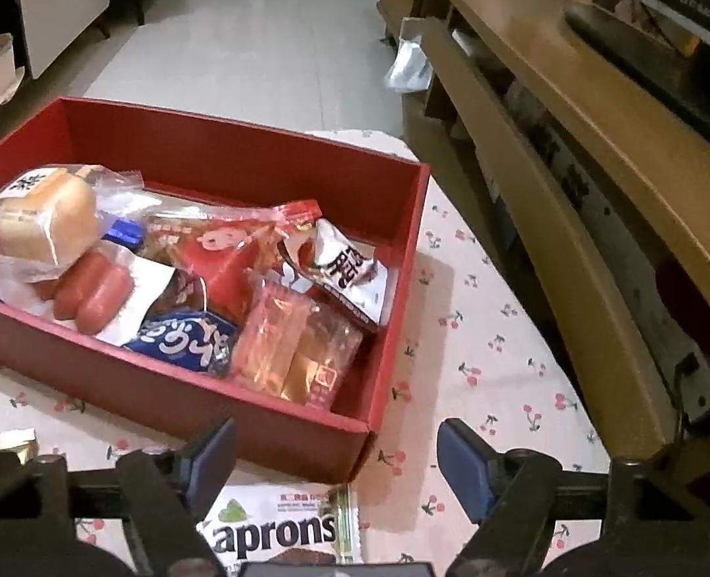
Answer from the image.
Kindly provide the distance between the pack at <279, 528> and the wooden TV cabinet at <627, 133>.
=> About 32.7 centimetres, straight-line.
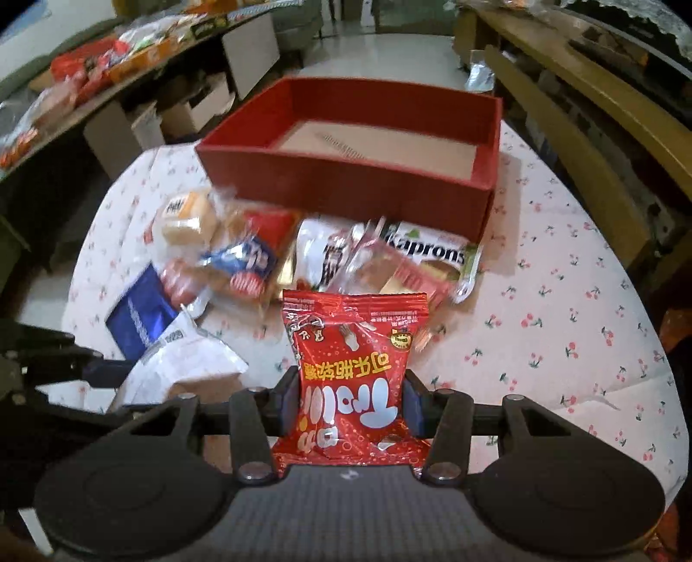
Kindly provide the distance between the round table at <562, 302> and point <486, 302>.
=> About 7.1 centimetres, straight-line.
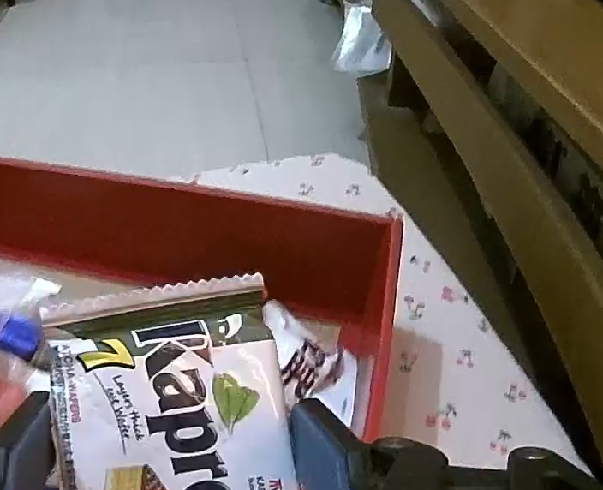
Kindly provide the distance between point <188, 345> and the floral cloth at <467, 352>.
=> About 23.4 centimetres, straight-line.
